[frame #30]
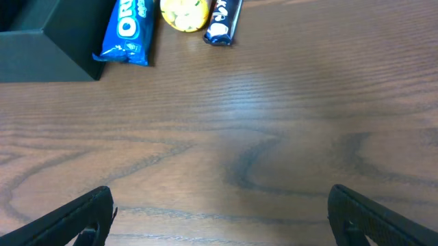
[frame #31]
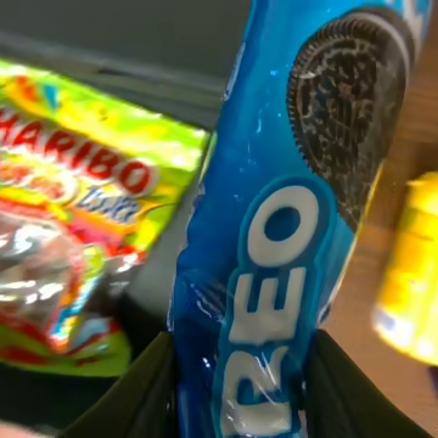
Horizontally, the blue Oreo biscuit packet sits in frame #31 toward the right.
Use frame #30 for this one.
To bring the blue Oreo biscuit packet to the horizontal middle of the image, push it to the right.
